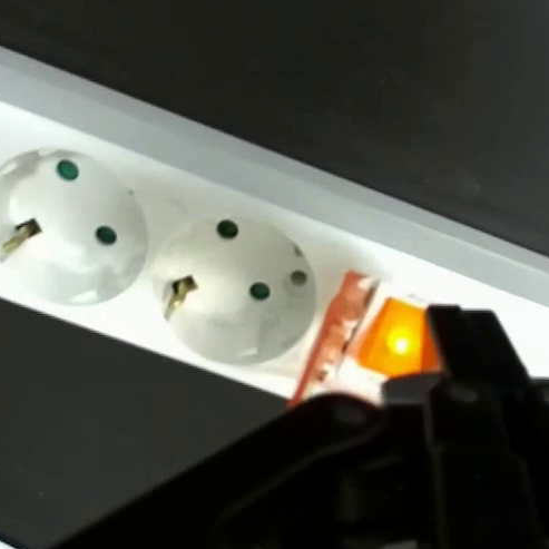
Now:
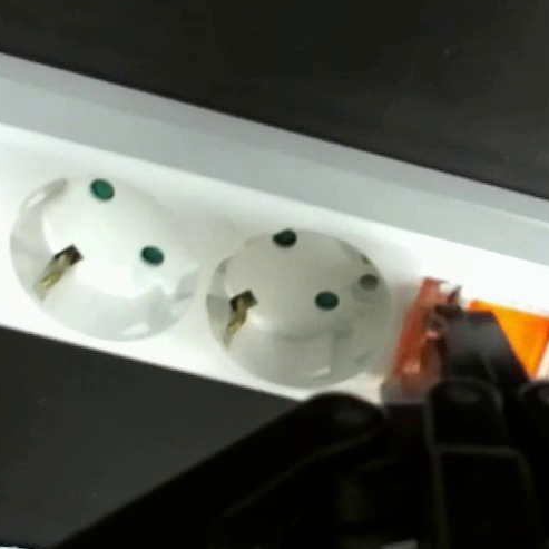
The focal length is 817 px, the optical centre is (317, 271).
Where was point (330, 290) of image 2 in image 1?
[263, 281]
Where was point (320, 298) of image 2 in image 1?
[253, 289]
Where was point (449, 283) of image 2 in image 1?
[367, 281]
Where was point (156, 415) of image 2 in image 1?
[88, 394]
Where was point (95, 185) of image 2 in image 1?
[61, 165]
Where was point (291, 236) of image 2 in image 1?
[233, 230]
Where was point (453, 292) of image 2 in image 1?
[370, 289]
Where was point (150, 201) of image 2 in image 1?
[113, 183]
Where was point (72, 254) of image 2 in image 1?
[33, 226]
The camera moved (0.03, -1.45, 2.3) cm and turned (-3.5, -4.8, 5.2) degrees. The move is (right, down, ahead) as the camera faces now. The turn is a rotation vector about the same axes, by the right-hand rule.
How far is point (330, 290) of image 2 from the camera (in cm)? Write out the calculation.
In image 1: (263, 281)
Lens distortion: small
Corrected for the turn = (263, 281) rotated by (3.5, 4.8, -5.2) degrees = (330, 233)
Parallax in y = 233 - 290 = -57 px
Pixels from centre = 233 - 271 = -38 px
Depth = (focal length * move down - pixels from centre * move ahead) / parallax = (817 * (-1.45) - (-38) * 2.3) / (-57) = (-1184.65 - (-87.4)) / (-57) = -1097.25 / (-57) = 19.2 cm
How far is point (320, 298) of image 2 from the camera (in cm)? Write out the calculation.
In image 1: (253, 289)
Lens distortion: small
Corrected for the turn = (253, 289) rotated by (3.5, 4.8, -5.2) degrees = (321, 242)
Parallax in y = 242 - 298 = -56 px
Pixels from centre = 242 - 271 = -29 px
Depth = (focal length * move down - pixels from centre * move ahead) / parallax = (817 * (-1.45) - (-29) * 2.3) / (-56) = (-1184.65 - (-66.7)) / (-56) = -1117.95 / (-56) = 20.0 cm
